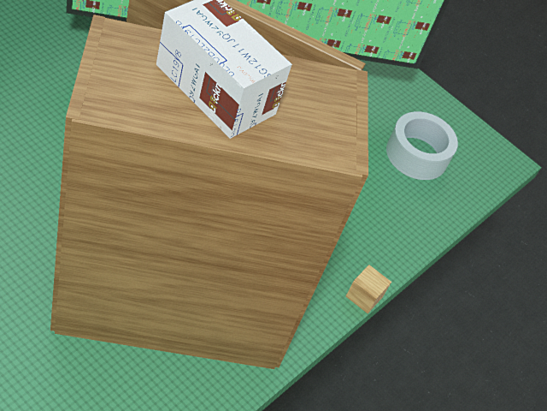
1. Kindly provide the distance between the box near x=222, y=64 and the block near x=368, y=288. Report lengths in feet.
1.7 ft.
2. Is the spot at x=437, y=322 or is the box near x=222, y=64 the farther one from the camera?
The spot at x=437, y=322.
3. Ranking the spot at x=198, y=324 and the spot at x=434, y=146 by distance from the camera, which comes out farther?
The spot at x=434, y=146.
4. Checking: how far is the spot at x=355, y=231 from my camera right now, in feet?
4.7 ft.
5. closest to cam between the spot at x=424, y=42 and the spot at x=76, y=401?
The spot at x=76, y=401.
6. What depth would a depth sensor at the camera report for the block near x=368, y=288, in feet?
4.4 ft.
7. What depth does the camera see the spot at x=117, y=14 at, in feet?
4.9 ft.
